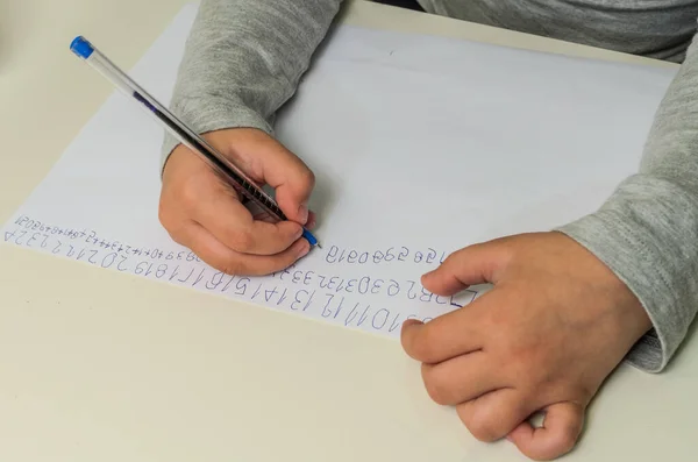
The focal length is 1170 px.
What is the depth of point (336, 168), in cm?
53.6
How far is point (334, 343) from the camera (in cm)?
47.2
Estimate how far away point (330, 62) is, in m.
0.59
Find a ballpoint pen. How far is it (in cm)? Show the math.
Pixel: (182, 132)
Edges: (72, 41), (319, 246)
Size in the image = √((319 - 72)² + (246 - 41)²) = 321 px
True size ≈ 13.3 cm
Distance from the camera = focal length · true size / size in the image = 1170 · 13.3 / 321 = 48.5 cm
